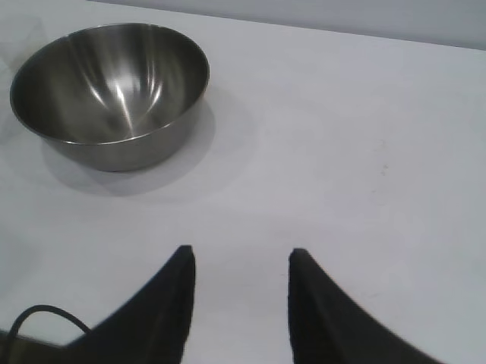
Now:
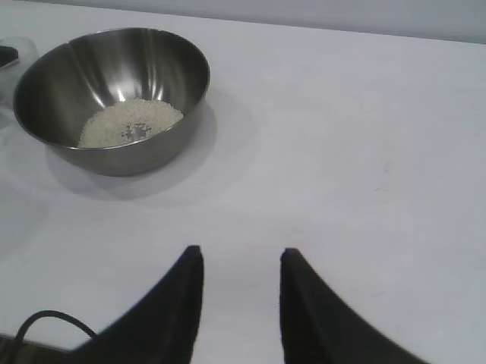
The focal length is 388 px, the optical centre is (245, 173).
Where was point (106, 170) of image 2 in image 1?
[102, 165]
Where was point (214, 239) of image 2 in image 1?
[209, 237]
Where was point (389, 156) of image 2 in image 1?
[386, 159]
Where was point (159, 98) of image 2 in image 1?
[157, 95]
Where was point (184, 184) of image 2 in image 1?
[180, 182]
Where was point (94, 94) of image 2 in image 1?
[92, 89]
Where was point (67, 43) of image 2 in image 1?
[67, 36]
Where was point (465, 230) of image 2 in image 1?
[461, 235]
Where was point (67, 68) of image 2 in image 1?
[66, 62]
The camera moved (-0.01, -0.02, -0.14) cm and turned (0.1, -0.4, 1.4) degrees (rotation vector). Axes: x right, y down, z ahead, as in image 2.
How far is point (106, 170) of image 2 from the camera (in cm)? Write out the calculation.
Match in image 1: (102, 165)
Lens distortion: small
Corrected for the turn = (102, 165) rotated by (-0.1, 0.4, -1.4) degrees = (105, 169)
Shift in x = 105 - 106 = -1 px, too small to triangulate
Estimated depth ≈ 40.2 cm
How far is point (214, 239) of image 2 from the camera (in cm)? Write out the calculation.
Match in image 1: (209, 237)
Lens distortion: small
Corrected for the turn = (209, 237) rotated by (-0.1, 0.4, -1.4) degrees = (213, 238)
Shift in x = 213 - 214 = -1 px, too small to triangulate
Estimated depth ≈ 38.0 cm
